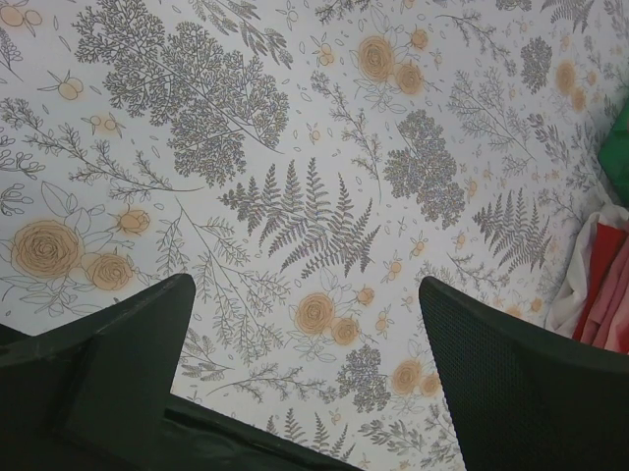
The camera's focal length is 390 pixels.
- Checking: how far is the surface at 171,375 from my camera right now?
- 13.1 cm
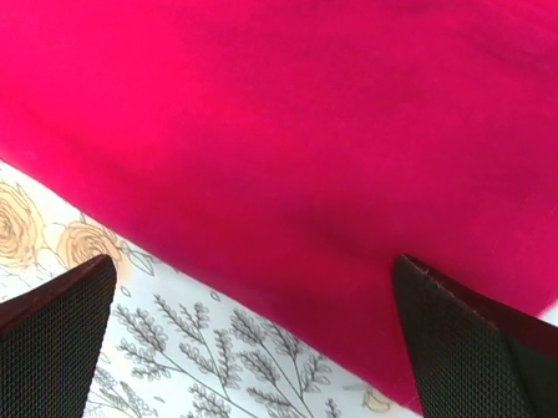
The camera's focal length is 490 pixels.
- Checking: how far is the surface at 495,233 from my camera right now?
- 14.1 cm
